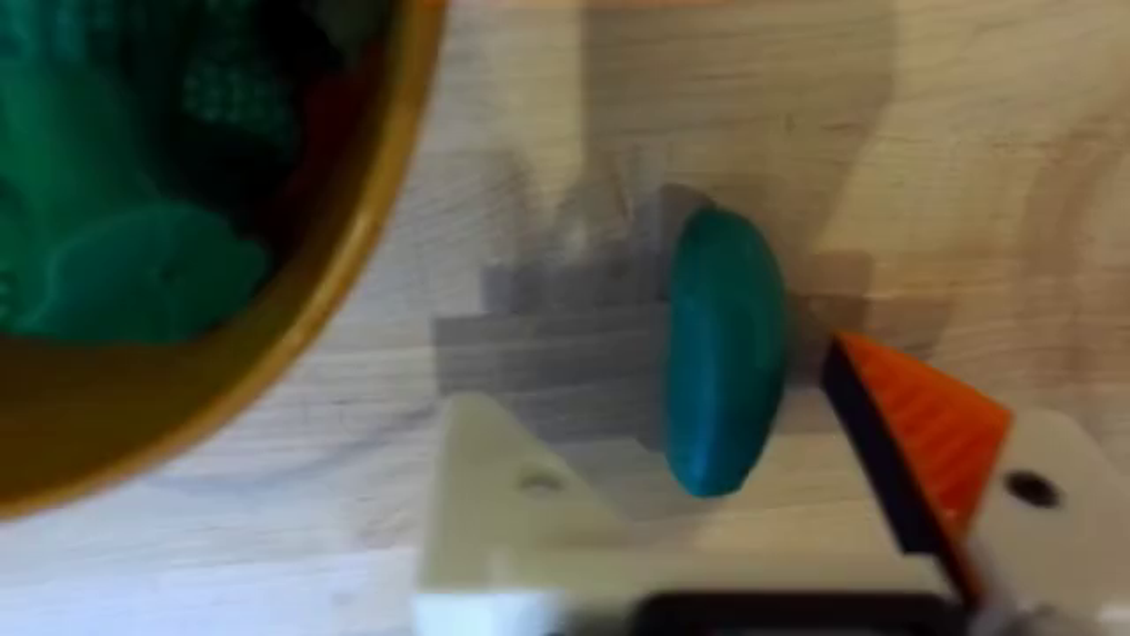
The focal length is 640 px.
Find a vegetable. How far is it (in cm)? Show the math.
Pixel: (723, 350)
Opposite edges: (668, 349), (786, 355)
Apparent size = sqrt((786 - 668)^2 + (355 - 349)^2) = 118 px
Real size ≈ 2.9 cm
Distance from the camera = focal length * real size / apparent size = 640 * 2.9 / 118 = 15.7 cm
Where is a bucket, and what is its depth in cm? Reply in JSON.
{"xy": [265, 336], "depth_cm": 6.8}
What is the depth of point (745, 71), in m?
0.152
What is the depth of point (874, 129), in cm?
16.3
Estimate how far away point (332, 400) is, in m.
0.188
